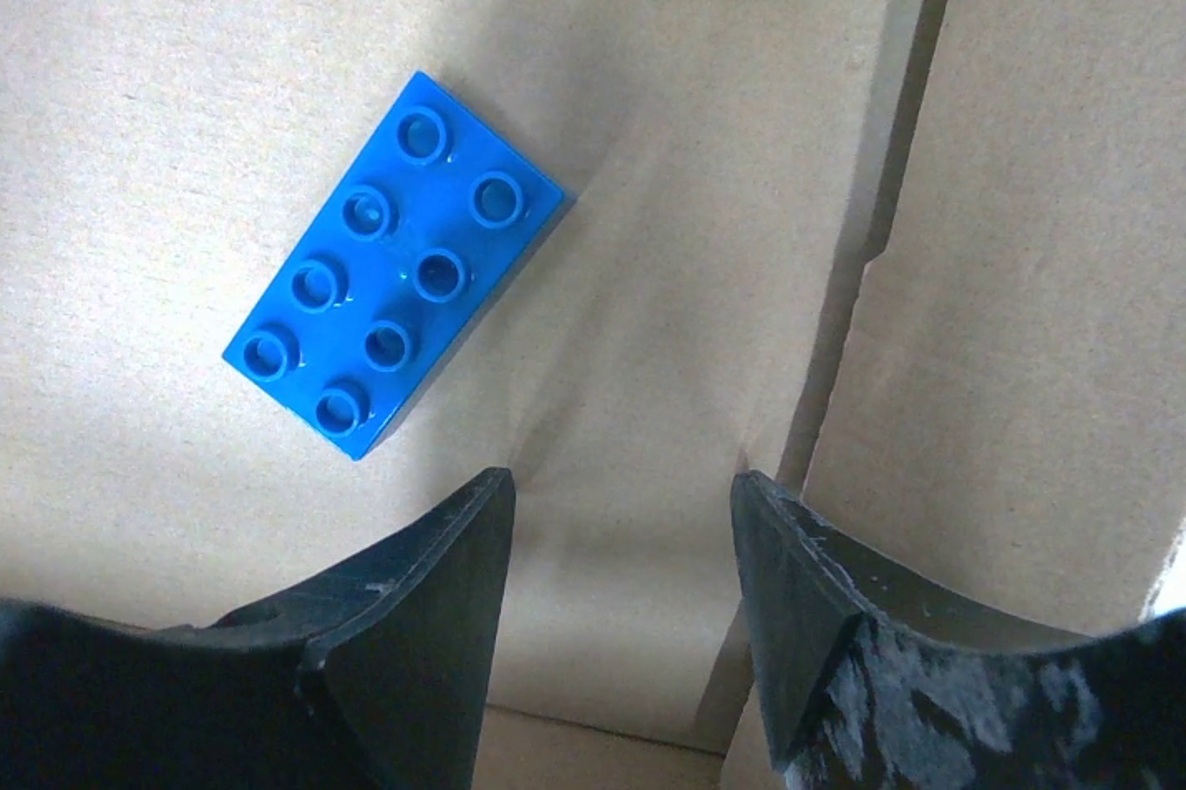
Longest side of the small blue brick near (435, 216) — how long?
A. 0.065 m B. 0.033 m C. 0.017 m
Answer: A. 0.065 m
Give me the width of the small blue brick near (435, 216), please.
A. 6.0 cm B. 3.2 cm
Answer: B. 3.2 cm
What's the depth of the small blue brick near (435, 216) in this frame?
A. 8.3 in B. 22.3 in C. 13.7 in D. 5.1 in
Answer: D. 5.1 in
